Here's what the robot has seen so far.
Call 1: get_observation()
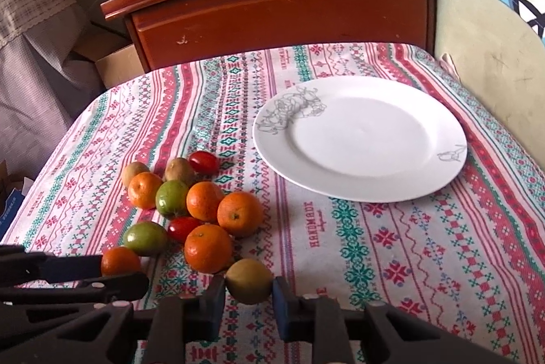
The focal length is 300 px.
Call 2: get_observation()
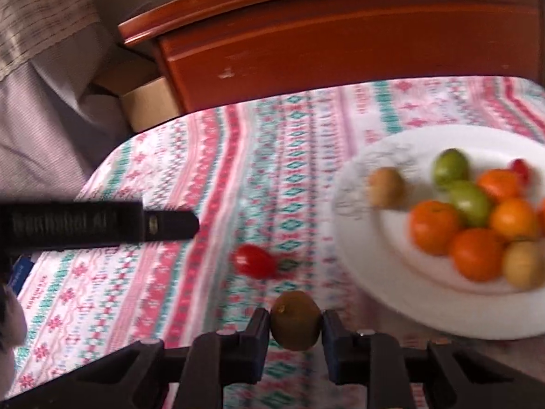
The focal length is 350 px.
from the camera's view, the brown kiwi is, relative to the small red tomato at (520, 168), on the left.
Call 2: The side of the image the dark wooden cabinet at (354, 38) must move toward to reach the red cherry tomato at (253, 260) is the left.
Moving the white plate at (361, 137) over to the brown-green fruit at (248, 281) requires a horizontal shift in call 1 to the left.
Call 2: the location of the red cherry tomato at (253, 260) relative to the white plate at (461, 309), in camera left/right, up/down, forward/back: 10.9 centimeters left, 2.2 centimeters up and 5.4 centimeters forward
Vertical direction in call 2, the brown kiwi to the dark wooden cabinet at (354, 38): up.
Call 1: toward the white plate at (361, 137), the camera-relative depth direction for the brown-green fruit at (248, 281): farther
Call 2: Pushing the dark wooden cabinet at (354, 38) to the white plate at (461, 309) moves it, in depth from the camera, closer
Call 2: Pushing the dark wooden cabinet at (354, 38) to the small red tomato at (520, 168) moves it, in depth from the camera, closer
